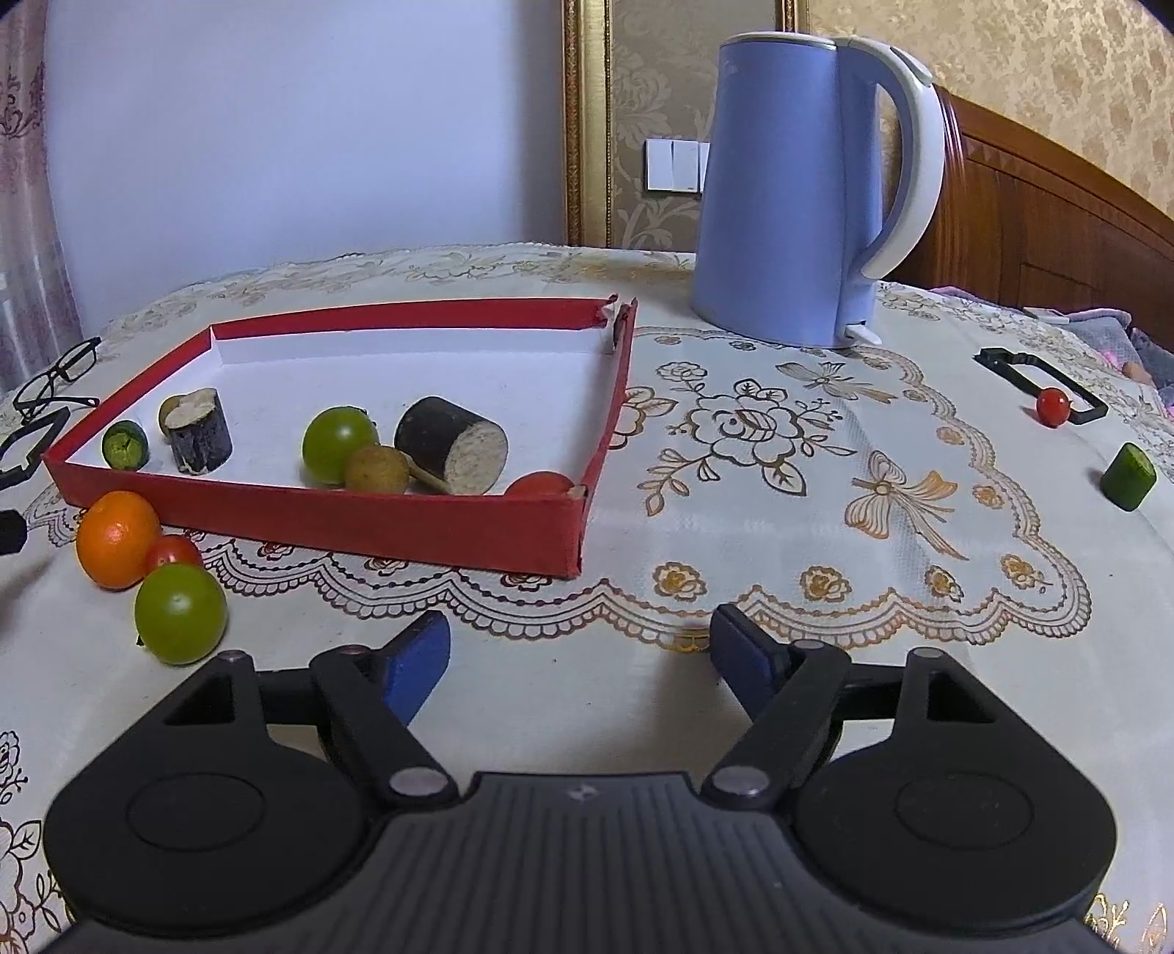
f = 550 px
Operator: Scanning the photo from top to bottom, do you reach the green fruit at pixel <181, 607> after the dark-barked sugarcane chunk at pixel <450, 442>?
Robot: yes
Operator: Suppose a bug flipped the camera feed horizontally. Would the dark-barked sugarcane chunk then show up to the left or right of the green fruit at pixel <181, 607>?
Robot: left
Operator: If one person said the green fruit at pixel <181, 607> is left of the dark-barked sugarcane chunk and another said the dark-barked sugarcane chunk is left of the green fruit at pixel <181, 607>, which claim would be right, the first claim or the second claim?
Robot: the first claim
